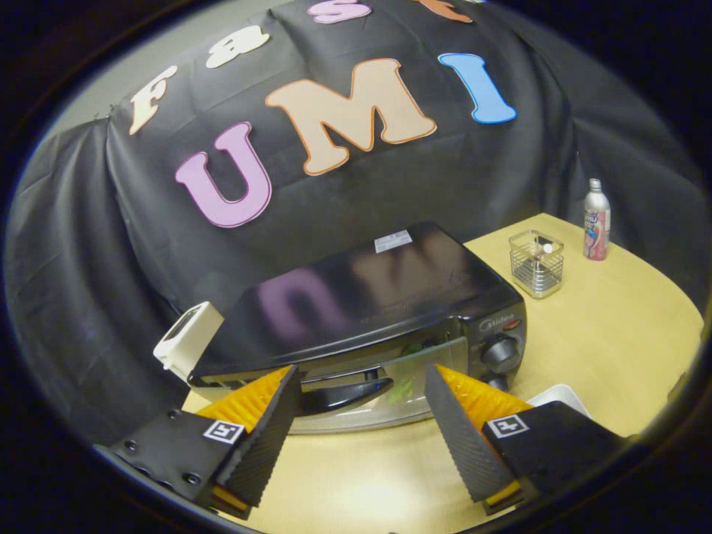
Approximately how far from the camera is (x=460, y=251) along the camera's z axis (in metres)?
0.225

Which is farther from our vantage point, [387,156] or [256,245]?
[256,245]

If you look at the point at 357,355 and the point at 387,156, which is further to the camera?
the point at 387,156

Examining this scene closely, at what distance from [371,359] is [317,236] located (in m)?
0.537

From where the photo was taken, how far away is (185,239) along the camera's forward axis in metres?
0.655

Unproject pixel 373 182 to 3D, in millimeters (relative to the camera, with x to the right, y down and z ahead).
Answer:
(42, -247, 580)

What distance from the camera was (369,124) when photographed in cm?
49.3

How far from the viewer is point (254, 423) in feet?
0.238

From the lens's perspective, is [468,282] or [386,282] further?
[386,282]

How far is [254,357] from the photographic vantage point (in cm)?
18.6

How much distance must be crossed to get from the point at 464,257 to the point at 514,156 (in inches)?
23.72

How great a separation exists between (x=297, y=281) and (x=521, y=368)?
34.3cm

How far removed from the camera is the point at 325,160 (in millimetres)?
543

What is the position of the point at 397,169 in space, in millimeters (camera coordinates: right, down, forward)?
(103, -283, 562)

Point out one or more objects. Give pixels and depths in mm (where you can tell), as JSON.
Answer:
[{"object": "knobs", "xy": [502, 354], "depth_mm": 149}, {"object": "spray can", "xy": [596, 220]}, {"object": "door handle", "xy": [340, 393], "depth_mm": 161}, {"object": "wire basket", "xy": [536, 262]}, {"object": "toaster oven", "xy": [366, 311], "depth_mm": 191}, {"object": "bench", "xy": [597, 349]}]

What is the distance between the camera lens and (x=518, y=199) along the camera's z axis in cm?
59.9

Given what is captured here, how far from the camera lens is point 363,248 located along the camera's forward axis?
0.328 meters

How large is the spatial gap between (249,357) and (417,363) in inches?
5.69
